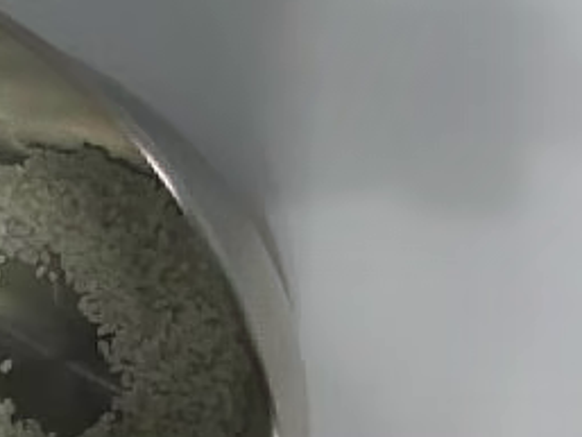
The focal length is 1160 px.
- Depth of pixel (429, 84) from the viewer?
- About 29.3 cm.
- I want to know how far pixel (420, 343) is from the camera.
- The depth is 29.6 cm.
- Say the depth of pixel (565, 415).
- About 28.6 cm from the camera.
- camera to pixel (112, 433) distance pls
- 31.2 cm from the camera.
- How far into the scene is pixel (562, 12), counting from the camera?
- Depth: 28.3 cm.
- Estimate the real-world distance between pixel (562, 12) and pixel (356, 19).
- Estimated: 5.2 cm.
